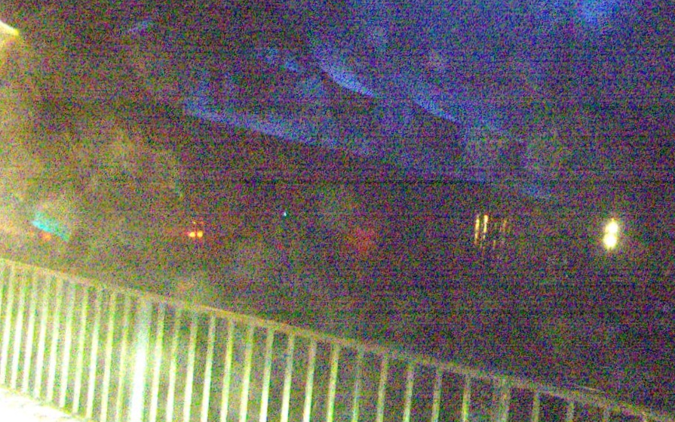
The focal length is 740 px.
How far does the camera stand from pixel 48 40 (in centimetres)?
1341

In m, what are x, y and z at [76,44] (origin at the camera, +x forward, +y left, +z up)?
(12.38, 3.89, 2.40)

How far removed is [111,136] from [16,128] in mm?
5485

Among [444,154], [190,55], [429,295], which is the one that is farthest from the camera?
[444,154]

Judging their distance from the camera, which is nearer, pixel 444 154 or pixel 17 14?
pixel 17 14

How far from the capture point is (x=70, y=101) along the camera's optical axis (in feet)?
32.2

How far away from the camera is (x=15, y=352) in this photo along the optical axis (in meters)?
11.6

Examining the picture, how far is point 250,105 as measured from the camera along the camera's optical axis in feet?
48.3

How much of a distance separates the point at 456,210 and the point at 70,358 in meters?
7.87

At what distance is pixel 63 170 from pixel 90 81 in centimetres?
355

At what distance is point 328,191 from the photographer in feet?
41.0

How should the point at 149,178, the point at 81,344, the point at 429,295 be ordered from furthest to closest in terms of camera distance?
the point at 149,178 > the point at 429,295 > the point at 81,344

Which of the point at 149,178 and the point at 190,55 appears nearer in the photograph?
the point at 190,55

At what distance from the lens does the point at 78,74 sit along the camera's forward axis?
11.5 meters

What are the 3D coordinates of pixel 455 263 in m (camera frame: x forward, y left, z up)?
(16.15, -2.60, -1.09)

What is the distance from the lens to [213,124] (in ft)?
68.3

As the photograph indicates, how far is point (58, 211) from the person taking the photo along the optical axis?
13.0 m

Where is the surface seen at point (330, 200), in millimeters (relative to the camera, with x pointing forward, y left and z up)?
(11980, 65, 153)

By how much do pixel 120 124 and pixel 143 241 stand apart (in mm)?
2834

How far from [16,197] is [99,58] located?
7.86 ft

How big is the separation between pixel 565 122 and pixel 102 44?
1403 centimetres

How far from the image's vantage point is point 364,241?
12.7 meters

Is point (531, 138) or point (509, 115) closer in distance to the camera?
point (509, 115)
